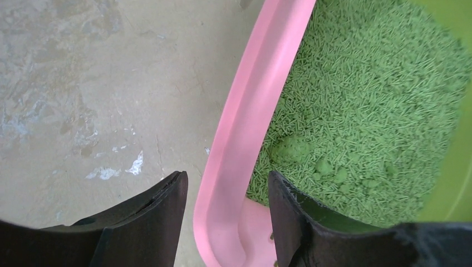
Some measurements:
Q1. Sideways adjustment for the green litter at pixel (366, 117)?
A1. Approximately 16.0 cm right.

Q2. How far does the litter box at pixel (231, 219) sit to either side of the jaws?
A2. 0.2 cm right, roughly.

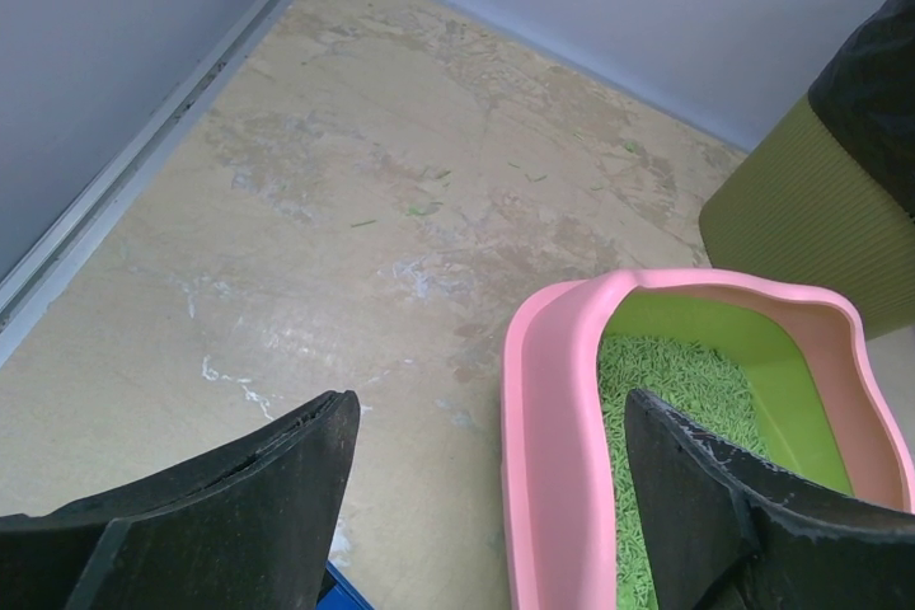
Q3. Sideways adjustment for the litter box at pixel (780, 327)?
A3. Approximately 21.8 cm right.

